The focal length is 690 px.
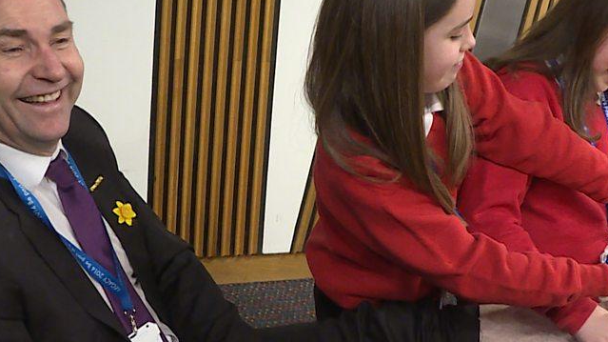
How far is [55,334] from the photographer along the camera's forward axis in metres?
1.16

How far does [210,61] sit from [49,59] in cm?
183

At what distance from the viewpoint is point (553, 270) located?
52.3 inches

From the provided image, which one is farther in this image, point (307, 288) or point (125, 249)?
point (307, 288)

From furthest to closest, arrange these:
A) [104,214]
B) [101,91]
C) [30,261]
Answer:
[101,91]
[104,214]
[30,261]

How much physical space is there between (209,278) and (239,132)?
5.62 ft

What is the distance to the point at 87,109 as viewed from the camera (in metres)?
2.97

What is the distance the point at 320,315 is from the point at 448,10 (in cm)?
81

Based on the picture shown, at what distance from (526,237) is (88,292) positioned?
905 mm

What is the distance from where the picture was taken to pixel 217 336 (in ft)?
4.81

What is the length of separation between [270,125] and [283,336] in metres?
1.81

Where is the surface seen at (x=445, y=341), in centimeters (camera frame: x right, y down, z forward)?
(30, 36, 143)

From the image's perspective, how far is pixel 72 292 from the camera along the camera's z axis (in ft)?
3.89

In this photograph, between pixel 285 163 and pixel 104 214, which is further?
pixel 285 163

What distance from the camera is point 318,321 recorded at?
1.60 m

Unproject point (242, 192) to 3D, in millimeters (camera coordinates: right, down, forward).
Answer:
(-299, 107, 3333)

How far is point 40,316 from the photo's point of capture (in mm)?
1144

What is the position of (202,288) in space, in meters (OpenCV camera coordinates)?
(-0.23, 0.26, 1.53)

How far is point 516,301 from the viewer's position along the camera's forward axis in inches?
53.3

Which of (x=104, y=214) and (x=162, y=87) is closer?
(x=104, y=214)

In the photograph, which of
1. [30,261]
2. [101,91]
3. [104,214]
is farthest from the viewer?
[101,91]

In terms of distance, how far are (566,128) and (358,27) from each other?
1.93ft

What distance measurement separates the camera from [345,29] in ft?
4.30
